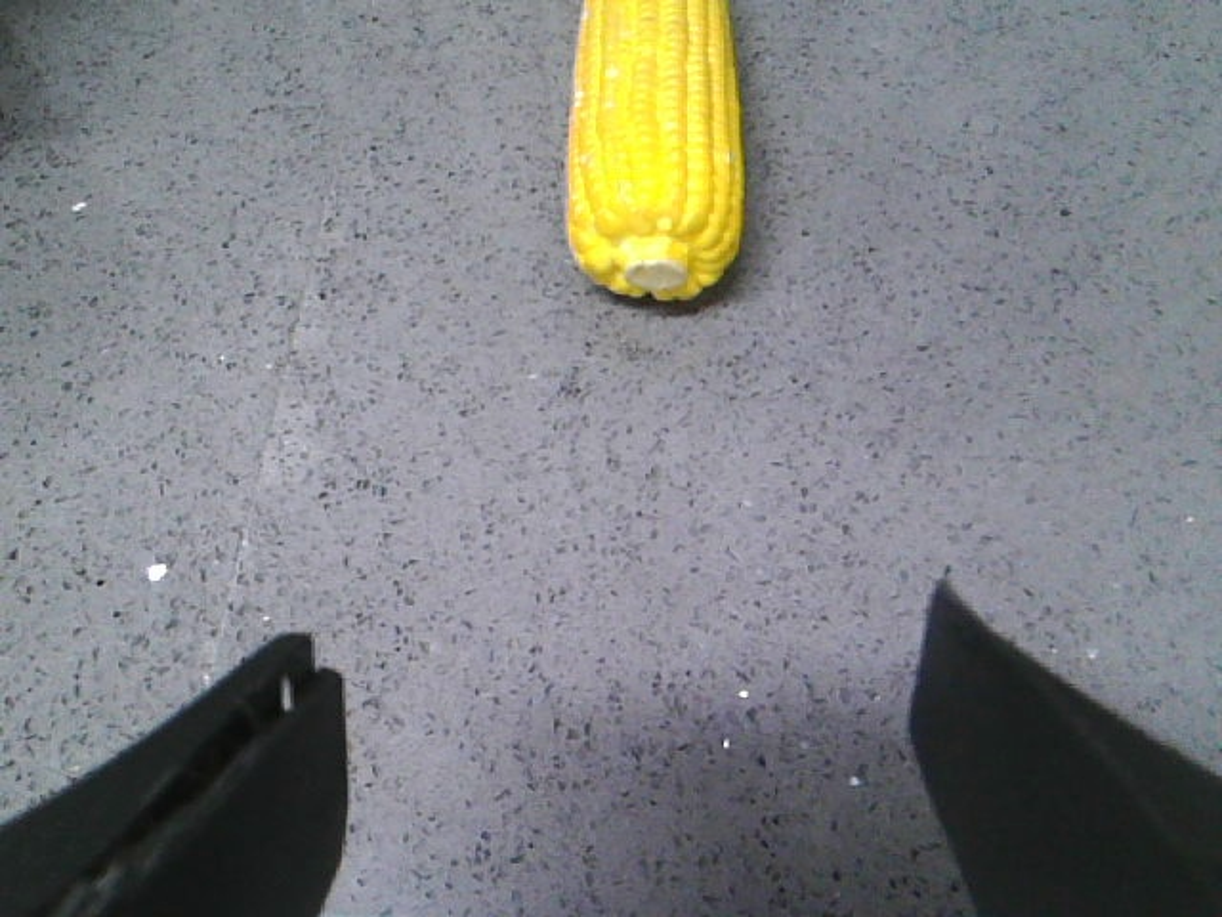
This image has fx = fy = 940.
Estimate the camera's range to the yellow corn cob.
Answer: 25.6 cm
